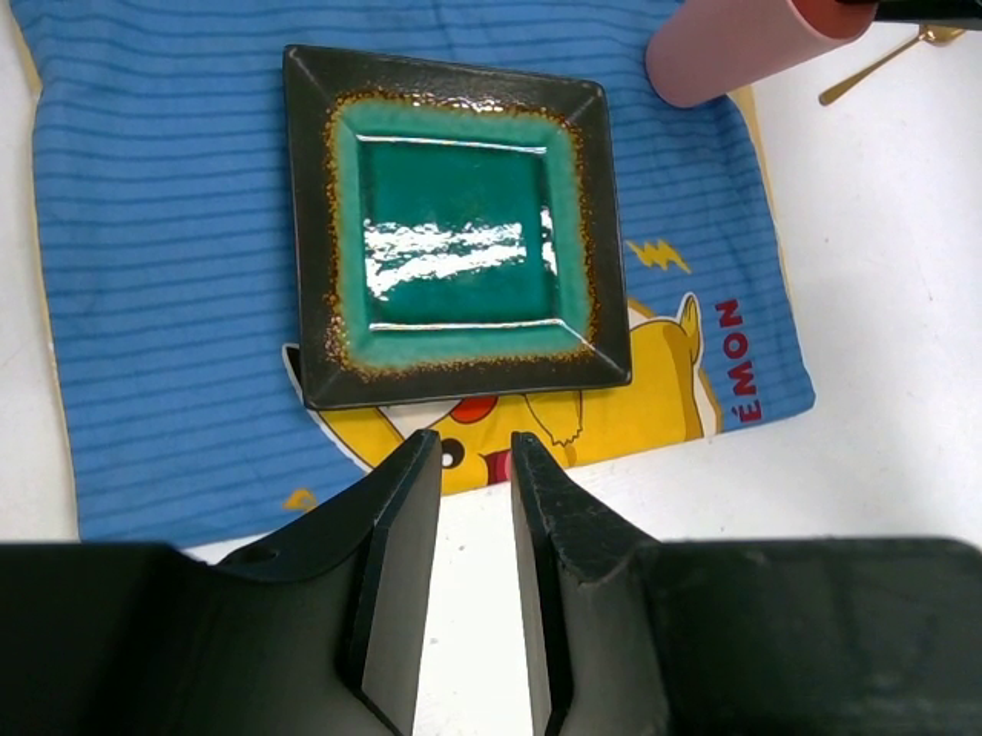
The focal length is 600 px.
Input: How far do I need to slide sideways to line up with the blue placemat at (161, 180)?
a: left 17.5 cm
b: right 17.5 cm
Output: a: left 17.5 cm
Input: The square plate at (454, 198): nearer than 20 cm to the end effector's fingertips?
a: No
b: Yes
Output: a: No
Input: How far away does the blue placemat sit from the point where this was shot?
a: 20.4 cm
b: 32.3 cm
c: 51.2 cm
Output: b: 32.3 cm
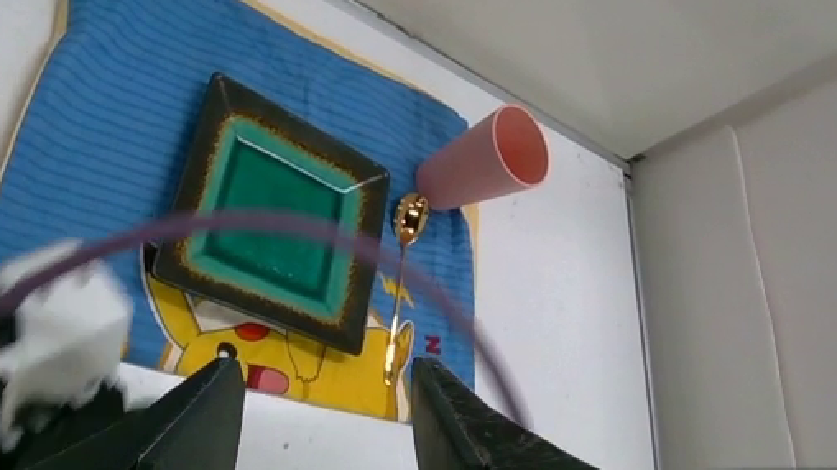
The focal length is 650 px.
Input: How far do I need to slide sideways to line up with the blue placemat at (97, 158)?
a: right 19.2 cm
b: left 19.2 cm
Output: b: left 19.2 cm
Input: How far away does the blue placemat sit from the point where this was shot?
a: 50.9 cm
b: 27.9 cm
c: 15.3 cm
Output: a: 50.9 cm
